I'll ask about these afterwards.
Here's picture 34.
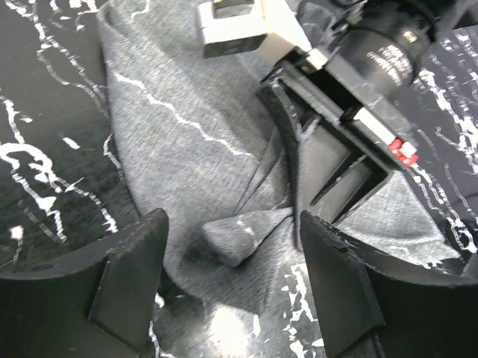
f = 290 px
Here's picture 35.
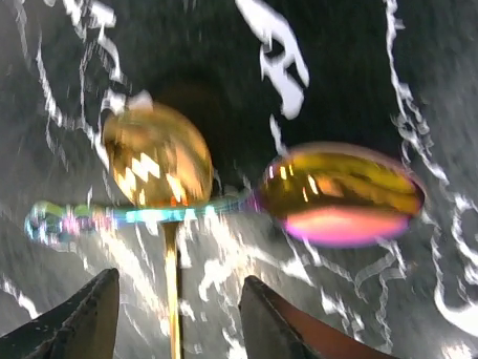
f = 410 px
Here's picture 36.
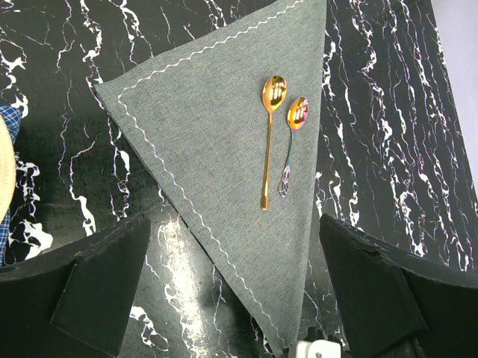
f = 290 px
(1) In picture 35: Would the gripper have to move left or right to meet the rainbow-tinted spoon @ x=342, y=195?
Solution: right
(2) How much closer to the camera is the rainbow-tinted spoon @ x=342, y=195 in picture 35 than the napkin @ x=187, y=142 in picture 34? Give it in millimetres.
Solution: 78
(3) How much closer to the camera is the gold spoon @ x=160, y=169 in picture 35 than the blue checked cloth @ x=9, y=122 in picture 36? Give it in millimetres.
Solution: 112
